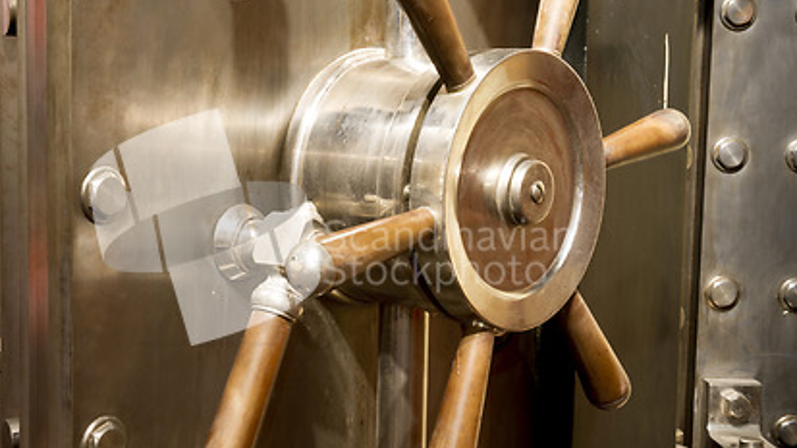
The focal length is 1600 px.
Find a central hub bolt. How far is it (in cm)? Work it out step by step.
Pixel: (523, 190)
Opposite edges: (522, 224), (527, 155)
Size in the image = √((527 - 522)² + (224 - 155)²) = 69 px
True size ≈ 4.9 cm
Depth = focal length × true size / size in the image = 1600 × 4.9 / 69 = 113.6 cm
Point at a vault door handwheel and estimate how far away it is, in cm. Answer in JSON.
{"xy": [525, 176], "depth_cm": 110.9}
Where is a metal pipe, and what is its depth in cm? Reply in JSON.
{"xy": [400, 437], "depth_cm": 124.4}
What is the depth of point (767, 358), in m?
1.589
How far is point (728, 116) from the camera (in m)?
1.570
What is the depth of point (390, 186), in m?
1.120
